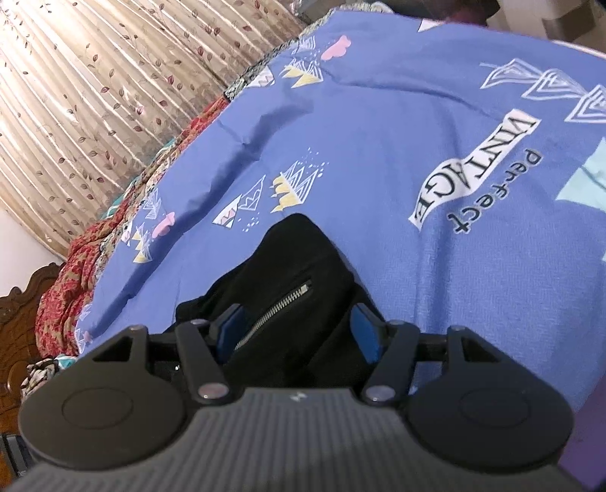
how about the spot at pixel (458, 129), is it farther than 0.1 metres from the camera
Yes

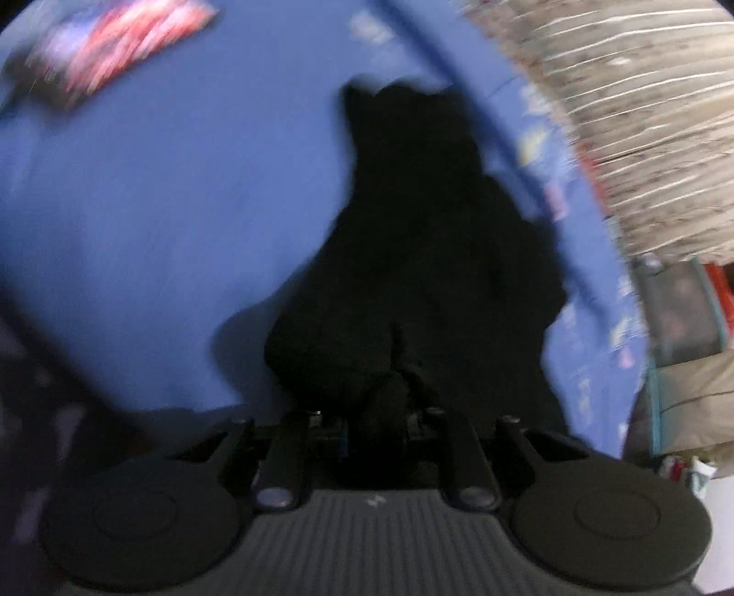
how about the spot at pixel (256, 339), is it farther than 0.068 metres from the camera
Yes

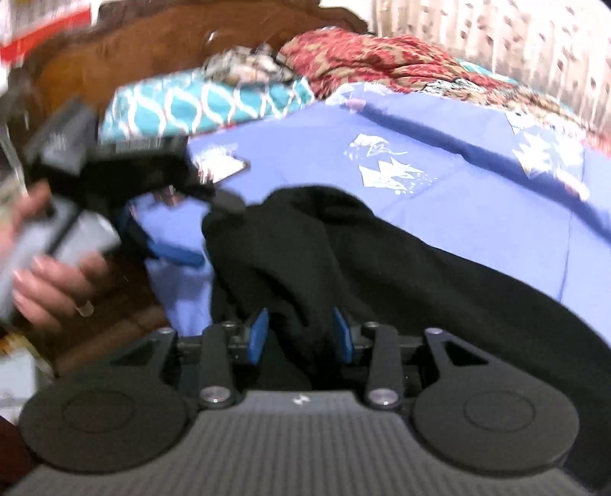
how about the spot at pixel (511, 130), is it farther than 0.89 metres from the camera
No

